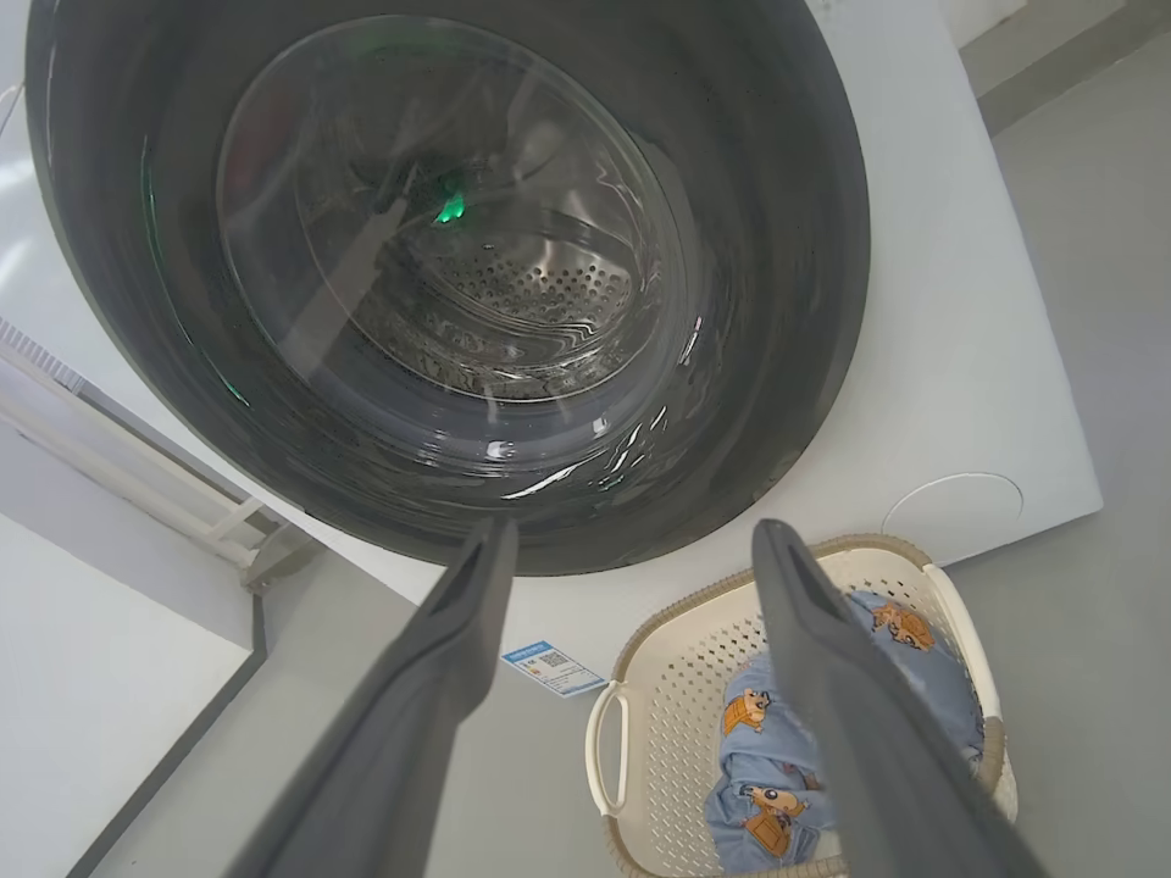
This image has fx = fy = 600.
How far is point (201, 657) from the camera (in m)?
1.529
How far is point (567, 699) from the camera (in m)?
0.779
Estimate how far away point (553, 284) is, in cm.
43.5
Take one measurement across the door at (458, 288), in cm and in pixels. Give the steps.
Actual size: about 47.0 cm
Endpoints: (83, 288), (866, 288)
Apparent size = 866 - 83 = 783 px
